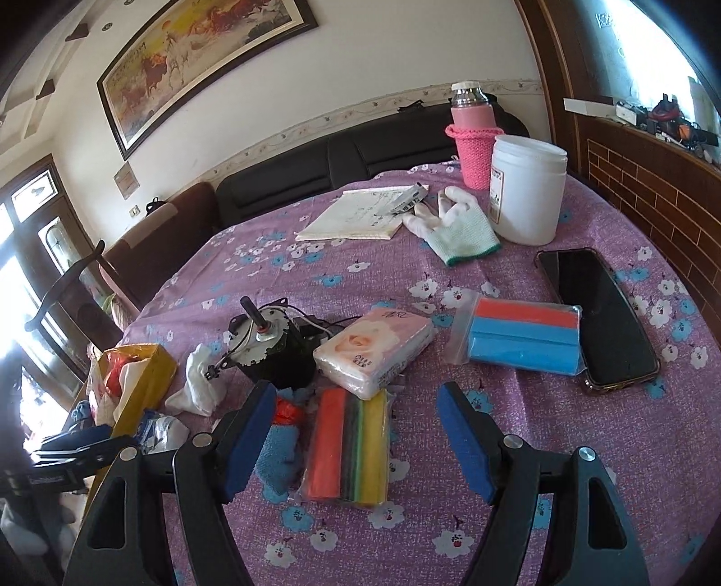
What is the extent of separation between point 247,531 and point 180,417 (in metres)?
0.158

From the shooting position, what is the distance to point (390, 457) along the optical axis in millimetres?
157

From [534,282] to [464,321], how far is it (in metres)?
0.091

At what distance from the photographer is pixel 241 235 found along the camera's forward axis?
0.628 m

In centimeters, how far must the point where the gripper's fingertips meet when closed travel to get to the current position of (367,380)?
3.5

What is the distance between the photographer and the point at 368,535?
0.122 meters

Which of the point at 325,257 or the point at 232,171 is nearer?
the point at 325,257

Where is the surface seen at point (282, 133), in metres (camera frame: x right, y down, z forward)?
(-0.460, -1.115, 1.433)

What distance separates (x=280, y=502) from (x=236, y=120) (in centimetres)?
198.6

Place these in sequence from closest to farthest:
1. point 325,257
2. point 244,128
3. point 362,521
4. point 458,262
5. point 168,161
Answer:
point 362,521 < point 458,262 < point 325,257 < point 244,128 < point 168,161

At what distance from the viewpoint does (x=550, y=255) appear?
0.226 metres

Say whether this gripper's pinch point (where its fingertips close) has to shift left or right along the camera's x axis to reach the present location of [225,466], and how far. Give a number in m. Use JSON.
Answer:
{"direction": "left", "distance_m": 0.039}

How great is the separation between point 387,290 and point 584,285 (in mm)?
198

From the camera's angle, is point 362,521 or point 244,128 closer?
point 362,521

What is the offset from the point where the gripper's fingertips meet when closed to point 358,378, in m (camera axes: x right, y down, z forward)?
(0.001, 0.004, 0.036)

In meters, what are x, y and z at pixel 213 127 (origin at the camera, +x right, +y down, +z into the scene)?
(-0.982, -1.260, 1.406)

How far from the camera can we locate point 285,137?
4.758 feet

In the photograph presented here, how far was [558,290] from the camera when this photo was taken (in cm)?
19.6

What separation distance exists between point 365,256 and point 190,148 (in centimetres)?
203.2

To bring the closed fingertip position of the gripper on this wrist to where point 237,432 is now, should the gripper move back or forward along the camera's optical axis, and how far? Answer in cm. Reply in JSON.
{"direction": "back", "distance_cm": 5.1}

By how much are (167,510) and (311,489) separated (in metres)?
0.161

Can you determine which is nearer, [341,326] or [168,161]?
[341,326]

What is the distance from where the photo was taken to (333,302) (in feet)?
0.957

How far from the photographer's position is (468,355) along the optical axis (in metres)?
0.183

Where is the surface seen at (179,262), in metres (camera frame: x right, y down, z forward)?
(-1.060, -0.293, 1.395)

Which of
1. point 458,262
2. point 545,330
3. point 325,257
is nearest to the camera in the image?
point 545,330

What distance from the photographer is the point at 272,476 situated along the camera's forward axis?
0.148 m
